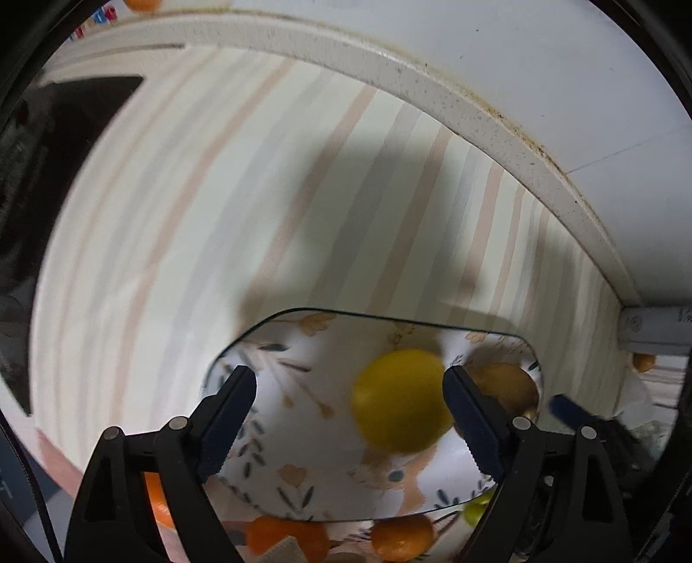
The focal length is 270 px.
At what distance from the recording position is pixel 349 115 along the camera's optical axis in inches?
7.52

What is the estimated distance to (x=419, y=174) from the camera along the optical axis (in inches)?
7.97

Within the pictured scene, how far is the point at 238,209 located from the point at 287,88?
4.93 inches

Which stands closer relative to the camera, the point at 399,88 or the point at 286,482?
the point at 286,482

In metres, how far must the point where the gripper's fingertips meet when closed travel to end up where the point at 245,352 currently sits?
0.067

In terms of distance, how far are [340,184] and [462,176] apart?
0.118 metres

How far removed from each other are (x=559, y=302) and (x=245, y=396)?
32.7 cm

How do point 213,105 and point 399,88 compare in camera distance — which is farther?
point 399,88

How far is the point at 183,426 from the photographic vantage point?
0.206ft

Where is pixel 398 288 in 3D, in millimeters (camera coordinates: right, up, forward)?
(37, 5, 196)

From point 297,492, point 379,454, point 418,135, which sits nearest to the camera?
point 297,492

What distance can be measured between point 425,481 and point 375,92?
0.354 m

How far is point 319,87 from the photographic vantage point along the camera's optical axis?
18.6cm

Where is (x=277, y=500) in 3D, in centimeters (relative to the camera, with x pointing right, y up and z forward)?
(-5.1, -14.9, 14.5)

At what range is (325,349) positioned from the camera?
0.557 feet

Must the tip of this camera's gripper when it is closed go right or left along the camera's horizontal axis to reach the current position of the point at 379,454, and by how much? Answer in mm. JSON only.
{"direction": "right", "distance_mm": 26}

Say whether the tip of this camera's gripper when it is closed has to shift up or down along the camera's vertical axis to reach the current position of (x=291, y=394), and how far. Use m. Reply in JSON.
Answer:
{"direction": "down", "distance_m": 0.034}

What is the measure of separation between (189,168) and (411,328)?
204 mm

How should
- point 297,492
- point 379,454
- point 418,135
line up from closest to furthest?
point 297,492 → point 379,454 → point 418,135

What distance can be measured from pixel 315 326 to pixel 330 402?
0.058m

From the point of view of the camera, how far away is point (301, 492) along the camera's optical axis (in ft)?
0.512

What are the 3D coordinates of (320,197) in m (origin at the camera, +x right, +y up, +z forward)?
(-0.020, 0.071, 0.185)

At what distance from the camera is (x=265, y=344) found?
6.26 inches

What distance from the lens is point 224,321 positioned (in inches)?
6.68

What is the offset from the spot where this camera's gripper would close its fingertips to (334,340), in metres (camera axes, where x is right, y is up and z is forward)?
(-0.008, 0.006, 0.037)

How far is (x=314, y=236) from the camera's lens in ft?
0.604
